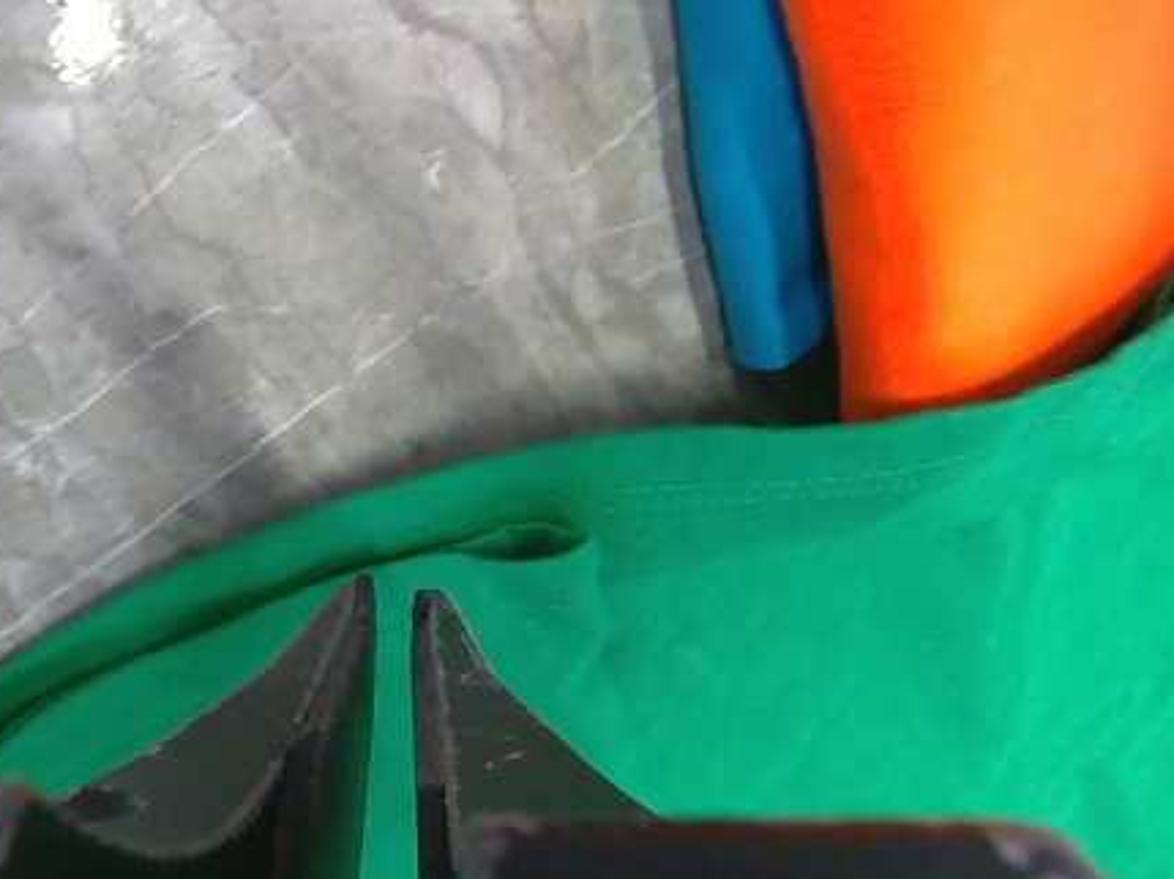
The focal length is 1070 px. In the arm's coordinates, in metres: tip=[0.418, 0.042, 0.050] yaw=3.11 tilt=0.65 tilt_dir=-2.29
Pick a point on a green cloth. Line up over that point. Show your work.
Green cloth: pixel (1025, 607)
Spot straight below the gripper: (331, 540)
Error right in the picture ~ 0.178 m
Error up in the picture ~ -0.052 m
Picture right, in the arm's axes = (cos(yaw), sin(yaw)) = (cos(3.11), sin(3.11)) = (-1.000, 0.032)
Picture up, in the arm's axes = (-sin(yaw), cos(yaw)) = (-0.032, -1.000)
Move = error right * picture right + error up * picture up = 0.178 * (-1.000, 0.032) + (-0.052) * (-0.032, -1.000) = (-0.176, 0.058) m
Target = tip + move = (0.418, 0.042) + (-0.176, 0.058) = (0.242, 0.100) m
Distance to move = sqrt((-0.176)**2 + 0.058**2) = 0.185 m
Already lined up (within 0.02 m)? 0.185 >= 0.02, so no
